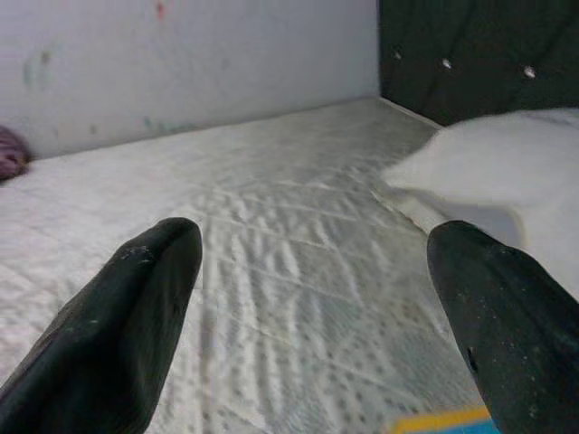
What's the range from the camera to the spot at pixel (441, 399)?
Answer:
355 millimeters
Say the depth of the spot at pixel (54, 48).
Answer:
1119 millimeters
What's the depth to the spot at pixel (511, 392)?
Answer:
67 millimeters
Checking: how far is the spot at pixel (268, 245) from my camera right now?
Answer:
615 millimeters
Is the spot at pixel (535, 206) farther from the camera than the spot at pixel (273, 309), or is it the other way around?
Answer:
the spot at pixel (273, 309)
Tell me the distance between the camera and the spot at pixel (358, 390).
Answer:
374 millimeters
